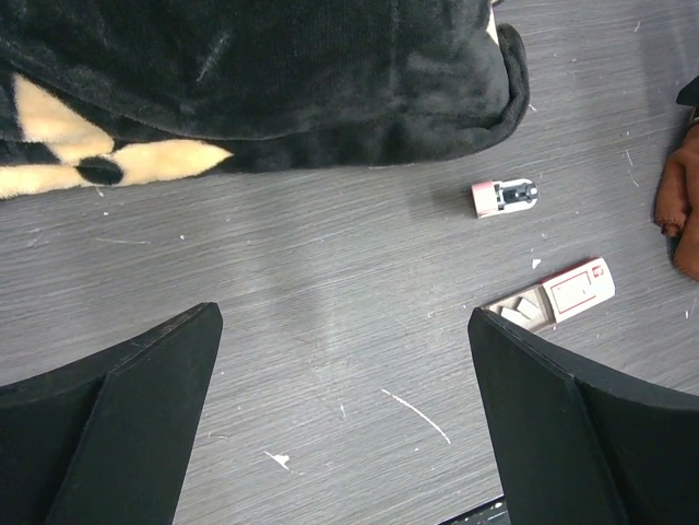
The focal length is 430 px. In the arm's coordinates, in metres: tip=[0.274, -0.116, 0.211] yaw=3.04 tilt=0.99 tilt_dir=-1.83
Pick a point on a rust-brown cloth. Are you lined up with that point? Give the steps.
Rust-brown cloth: pixel (678, 191)
Going straight down, the gripper lands at: (288, 306)
Gap right in the picture ≈ 0.377 m
Gap up in the picture ≈ 0.113 m
Picture right, in the arm's axes = (cos(yaw), sin(yaw)) = (cos(3.04), sin(3.04)) = (-0.995, 0.101)
Picture up, in the arm's axes = (-sin(yaw), cos(yaw)) = (-0.101, -0.995)
Move = gap right * picture right + gap up * picture up = 0.377 * (-0.995, 0.101) + 0.113 * (-0.101, -0.995) = (-0.387, -0.074) m
Target = tip + move = (0.274, -0.116) + (-0.387, -0.074) = (-0.113, -0.190) m
Distance to move = sqrt((-0.387)^2 + (-0.074)^2) = 0.394 m
Lined up (within 0.02 m)? 0.394 >= 0.02, so no
